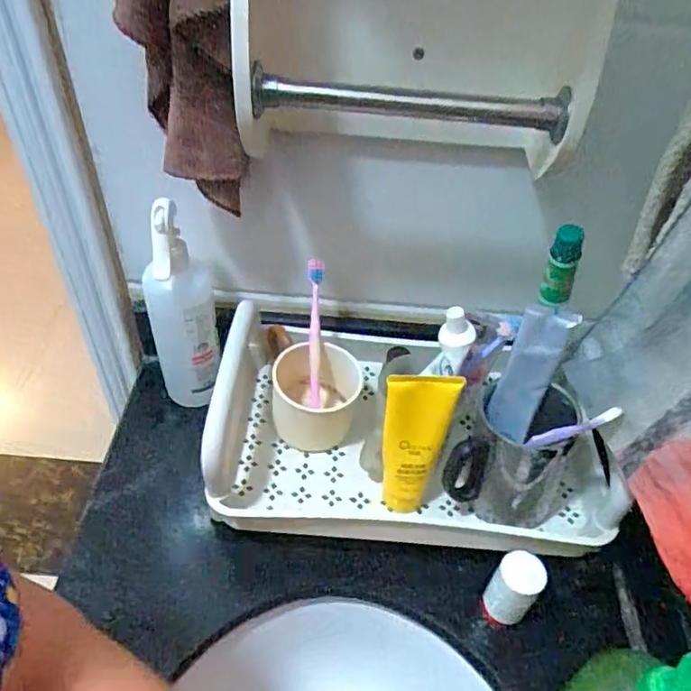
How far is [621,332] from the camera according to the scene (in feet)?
1.344

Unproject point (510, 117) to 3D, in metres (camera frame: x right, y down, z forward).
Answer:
(0.119, -0.165, 0.433)

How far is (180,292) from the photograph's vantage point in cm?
55.8

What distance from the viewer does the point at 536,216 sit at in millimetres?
603

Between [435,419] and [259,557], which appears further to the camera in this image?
[259,557]

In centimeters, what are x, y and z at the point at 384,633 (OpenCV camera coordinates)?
(3.6, 26.5, 55.0)

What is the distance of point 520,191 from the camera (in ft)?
1.873

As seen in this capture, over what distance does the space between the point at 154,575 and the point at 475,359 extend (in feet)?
1.187

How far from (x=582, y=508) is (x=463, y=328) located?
215mm

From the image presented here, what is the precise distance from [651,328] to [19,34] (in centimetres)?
50.9

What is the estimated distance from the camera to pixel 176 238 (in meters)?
0.539

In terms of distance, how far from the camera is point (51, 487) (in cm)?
129.8

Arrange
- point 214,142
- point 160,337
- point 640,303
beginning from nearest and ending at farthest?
point 640,303 → point 214,142 → point 160,337

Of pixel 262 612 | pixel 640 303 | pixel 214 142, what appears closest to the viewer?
pixel 640 303

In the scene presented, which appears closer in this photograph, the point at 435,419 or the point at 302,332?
the point at 435,419

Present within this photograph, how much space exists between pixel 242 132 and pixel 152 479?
353 mm

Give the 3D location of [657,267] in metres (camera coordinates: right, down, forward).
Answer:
(0.201, -0.050, 0.386)

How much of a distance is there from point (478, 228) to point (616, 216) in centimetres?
14.2

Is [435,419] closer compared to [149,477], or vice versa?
[435,419]

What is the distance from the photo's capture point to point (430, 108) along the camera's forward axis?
0.422 m

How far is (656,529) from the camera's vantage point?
1.314ft

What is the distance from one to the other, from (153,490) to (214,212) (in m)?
0.286

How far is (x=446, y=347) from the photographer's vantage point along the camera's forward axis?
0.501 meters
